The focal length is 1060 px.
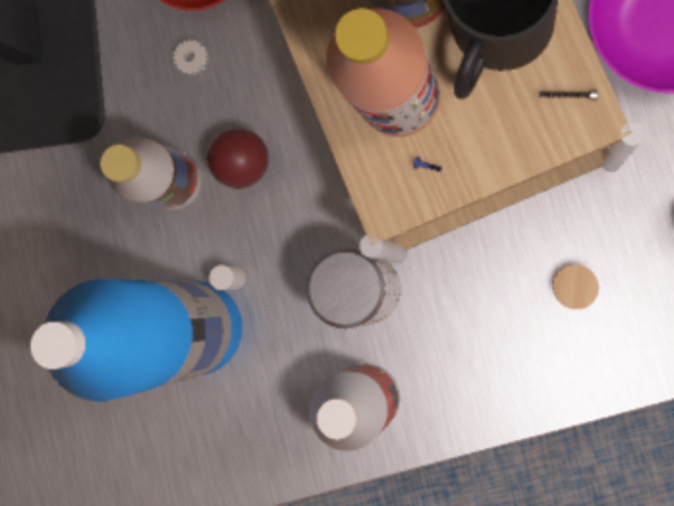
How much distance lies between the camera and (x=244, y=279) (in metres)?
1.004

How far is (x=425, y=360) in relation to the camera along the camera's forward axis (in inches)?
38.45

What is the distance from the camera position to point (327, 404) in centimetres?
82.7

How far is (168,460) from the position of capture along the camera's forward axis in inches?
39.93

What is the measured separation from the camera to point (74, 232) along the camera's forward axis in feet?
3.406

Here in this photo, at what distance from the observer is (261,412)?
1.001 metres
